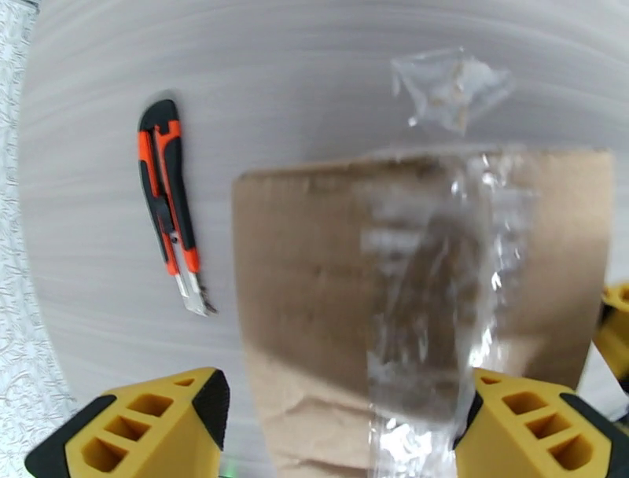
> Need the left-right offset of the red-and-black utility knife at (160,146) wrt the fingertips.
137 mm left.
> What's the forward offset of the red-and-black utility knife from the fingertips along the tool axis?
181 mm.
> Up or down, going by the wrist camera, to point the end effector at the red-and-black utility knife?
Up.
